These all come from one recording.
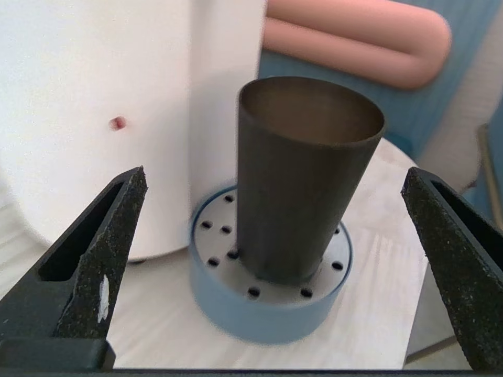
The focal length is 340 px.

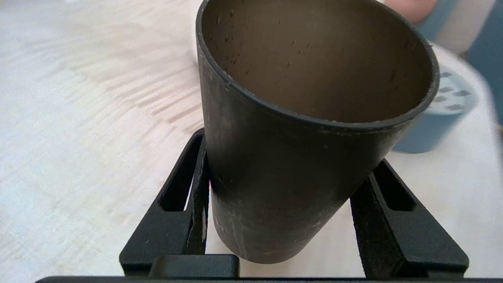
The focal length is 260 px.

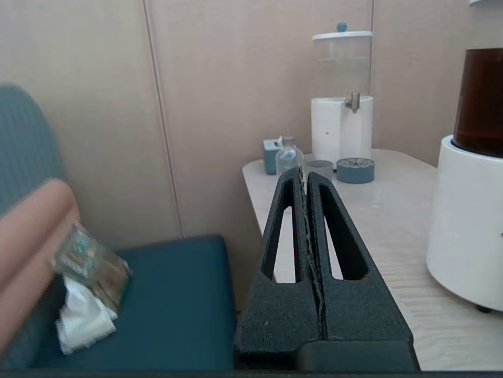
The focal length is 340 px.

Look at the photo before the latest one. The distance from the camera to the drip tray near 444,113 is 21.7 centimeters.
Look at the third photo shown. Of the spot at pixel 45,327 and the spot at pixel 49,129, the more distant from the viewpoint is the spot at pixel 49,129.
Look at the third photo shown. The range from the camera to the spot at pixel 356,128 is 107.0 centimeters.
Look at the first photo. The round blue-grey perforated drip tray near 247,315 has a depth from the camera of 22.0 centimeters.
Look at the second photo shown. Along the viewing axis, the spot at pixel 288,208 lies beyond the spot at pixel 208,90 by 2.2 centimeters.
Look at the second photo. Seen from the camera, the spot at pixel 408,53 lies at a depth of 10.9 centimeters.
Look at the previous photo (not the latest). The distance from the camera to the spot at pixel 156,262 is 8.1 centimeters.
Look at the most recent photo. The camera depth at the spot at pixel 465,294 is 49.6 centimeters.
